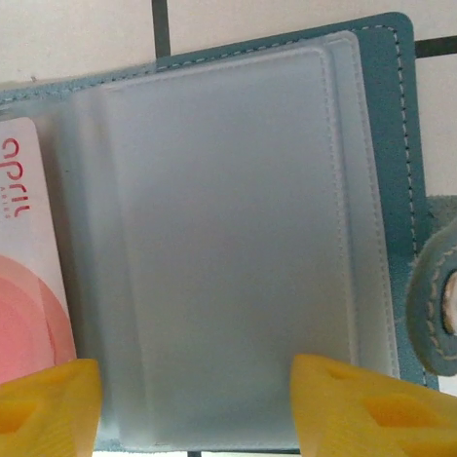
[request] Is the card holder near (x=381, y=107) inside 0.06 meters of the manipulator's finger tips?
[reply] No
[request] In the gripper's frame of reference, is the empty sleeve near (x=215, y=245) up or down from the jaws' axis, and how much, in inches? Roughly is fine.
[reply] 1 inch up
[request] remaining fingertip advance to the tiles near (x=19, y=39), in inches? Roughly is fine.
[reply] Roughly 2 inches
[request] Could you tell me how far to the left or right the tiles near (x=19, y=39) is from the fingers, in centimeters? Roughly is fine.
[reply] 5 centimeters to the left
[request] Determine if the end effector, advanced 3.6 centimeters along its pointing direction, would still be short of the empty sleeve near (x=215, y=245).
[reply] No
